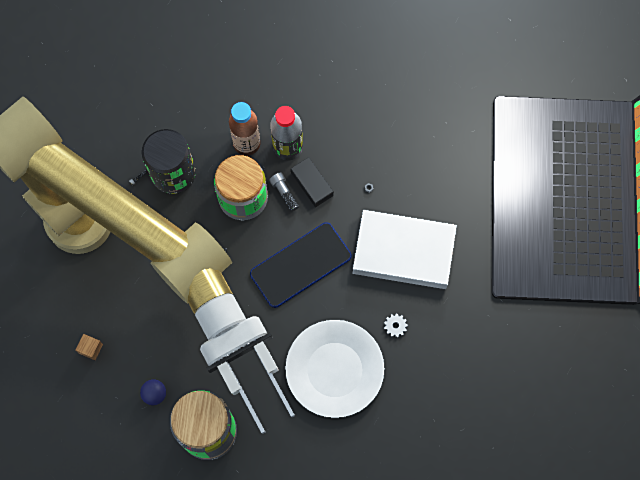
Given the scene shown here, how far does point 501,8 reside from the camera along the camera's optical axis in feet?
6.731

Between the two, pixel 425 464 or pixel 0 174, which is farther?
pixel 0 174

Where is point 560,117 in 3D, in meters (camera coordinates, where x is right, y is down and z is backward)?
(0.399, -0.203, -1.982)

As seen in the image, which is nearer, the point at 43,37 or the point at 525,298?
the point at 525,298

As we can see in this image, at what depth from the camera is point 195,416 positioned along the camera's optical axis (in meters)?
1.712

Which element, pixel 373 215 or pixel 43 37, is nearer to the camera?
pixel 373 215

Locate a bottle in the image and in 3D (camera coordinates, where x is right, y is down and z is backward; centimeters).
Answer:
[244, 129], at (-11.9, -17.4, -187.8)

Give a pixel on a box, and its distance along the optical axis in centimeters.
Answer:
(404, 249), 190.1 centimeters

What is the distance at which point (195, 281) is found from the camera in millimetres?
1723

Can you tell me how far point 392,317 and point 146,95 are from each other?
560 millimetres

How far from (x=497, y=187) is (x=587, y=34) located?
0.325 m

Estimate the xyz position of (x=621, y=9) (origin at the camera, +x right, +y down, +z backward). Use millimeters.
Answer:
(518, -396, -2049)

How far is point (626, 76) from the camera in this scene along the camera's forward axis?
201.5 cm

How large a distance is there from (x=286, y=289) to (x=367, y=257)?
139 mm

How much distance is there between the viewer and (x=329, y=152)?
198.0 centimetres

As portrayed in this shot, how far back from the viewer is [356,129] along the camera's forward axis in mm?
1992

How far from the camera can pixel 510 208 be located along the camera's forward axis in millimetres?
1939

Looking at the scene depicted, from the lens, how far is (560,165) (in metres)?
1.957

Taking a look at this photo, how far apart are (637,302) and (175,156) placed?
765mm
